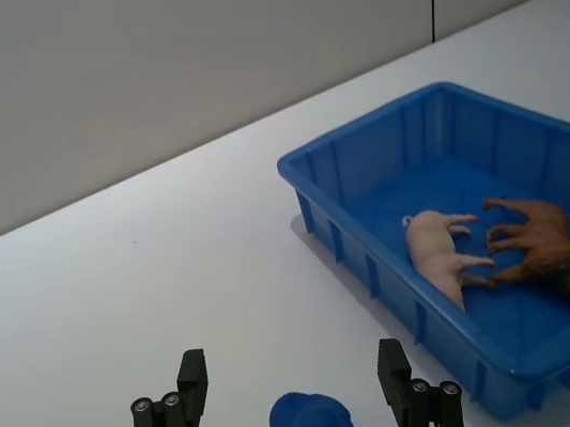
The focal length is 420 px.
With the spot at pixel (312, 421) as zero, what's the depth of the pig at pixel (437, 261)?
around 2.8 in
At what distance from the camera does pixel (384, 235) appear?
around 13.7 in
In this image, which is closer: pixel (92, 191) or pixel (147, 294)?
pixel (147, 294)
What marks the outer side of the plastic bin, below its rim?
Raised vertical ribs
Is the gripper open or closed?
Open
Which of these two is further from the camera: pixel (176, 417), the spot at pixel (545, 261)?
the spot at pixel (545, 261)
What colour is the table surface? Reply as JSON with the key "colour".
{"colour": "white"}
